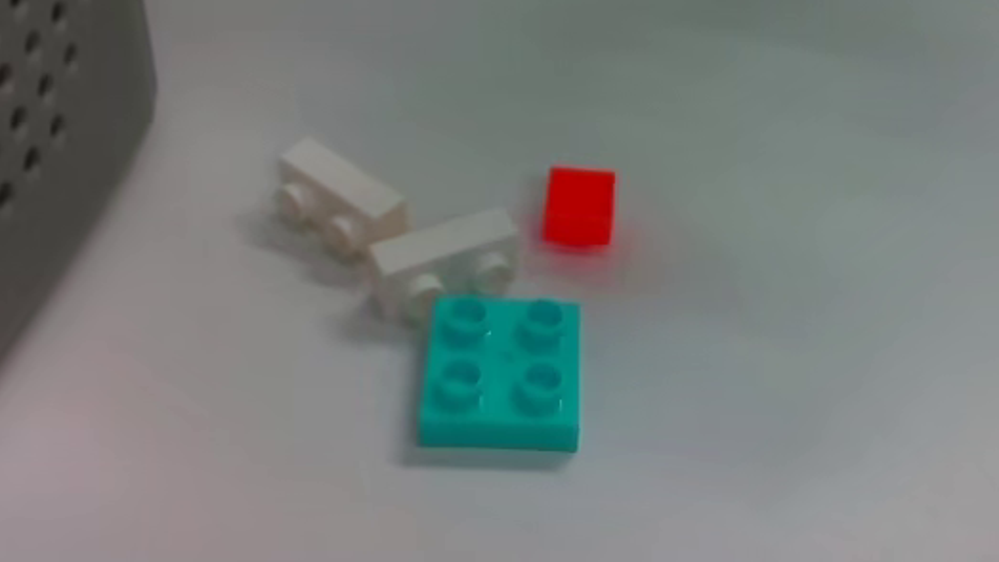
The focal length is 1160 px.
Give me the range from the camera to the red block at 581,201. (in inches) 10.5
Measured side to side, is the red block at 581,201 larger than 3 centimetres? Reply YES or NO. NO
